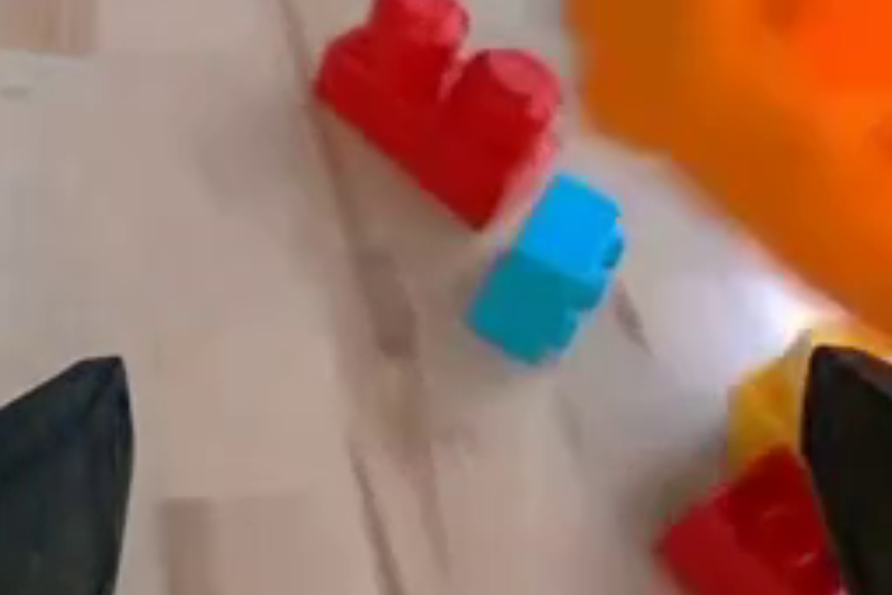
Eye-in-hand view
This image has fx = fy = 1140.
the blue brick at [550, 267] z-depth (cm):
26.1
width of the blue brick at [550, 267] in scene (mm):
27
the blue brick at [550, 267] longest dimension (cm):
4.6
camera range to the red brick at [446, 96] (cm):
30.6
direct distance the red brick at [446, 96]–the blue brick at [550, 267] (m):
0.066
